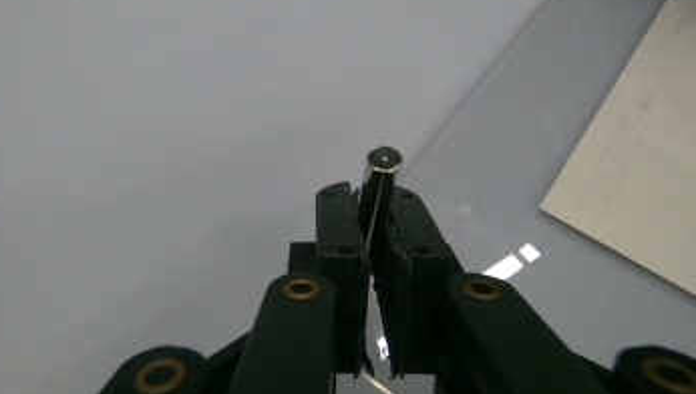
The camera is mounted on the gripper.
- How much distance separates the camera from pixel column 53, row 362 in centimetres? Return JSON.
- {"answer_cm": 11.5}
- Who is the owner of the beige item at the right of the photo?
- The photo cannot show that.
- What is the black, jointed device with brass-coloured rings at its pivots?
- A robotic gripper
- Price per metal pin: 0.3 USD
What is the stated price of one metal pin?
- 0.3 USD
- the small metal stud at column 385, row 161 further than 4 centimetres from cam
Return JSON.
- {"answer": true}
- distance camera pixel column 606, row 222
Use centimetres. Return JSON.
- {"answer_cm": 15.4}
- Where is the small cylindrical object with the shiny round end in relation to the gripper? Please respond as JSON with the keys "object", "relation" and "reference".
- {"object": "small cylindrical object", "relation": "between", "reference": "gripper jaws"}
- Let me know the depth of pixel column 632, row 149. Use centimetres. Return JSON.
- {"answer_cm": 17.6}
